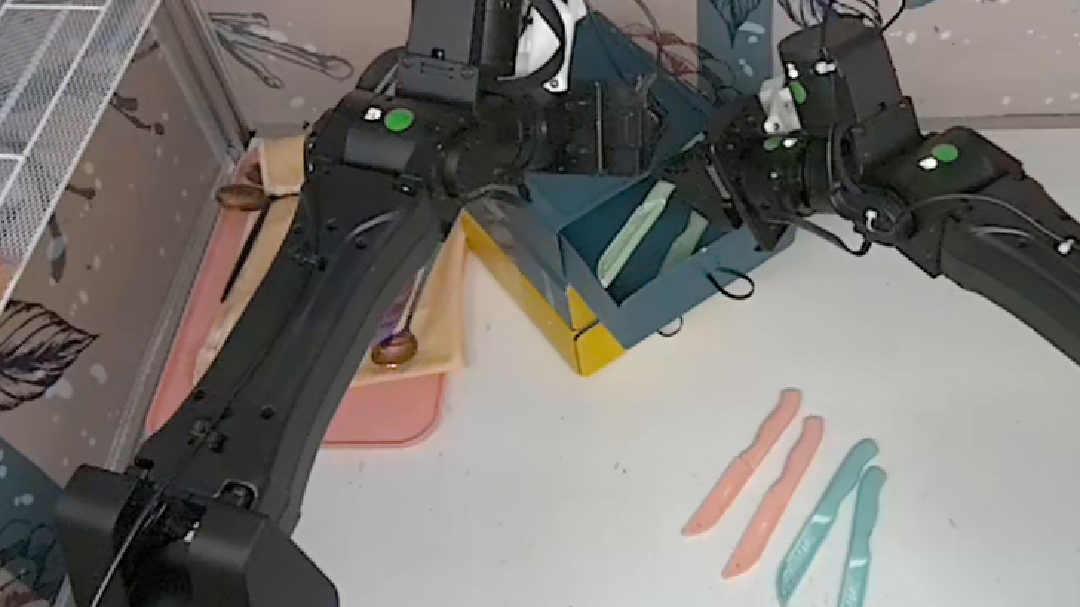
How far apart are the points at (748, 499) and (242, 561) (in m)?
0.567
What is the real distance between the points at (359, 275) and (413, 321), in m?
0.551
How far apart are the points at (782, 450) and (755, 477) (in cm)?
3.5
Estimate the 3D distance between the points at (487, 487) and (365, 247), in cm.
49.1
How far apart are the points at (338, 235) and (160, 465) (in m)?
0.130
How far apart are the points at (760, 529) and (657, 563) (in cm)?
9.2
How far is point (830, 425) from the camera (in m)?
0.992
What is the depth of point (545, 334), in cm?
105.1
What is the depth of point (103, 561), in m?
0.450
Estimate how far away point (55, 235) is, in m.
0.959
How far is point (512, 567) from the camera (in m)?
0.903
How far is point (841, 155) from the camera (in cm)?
66.4
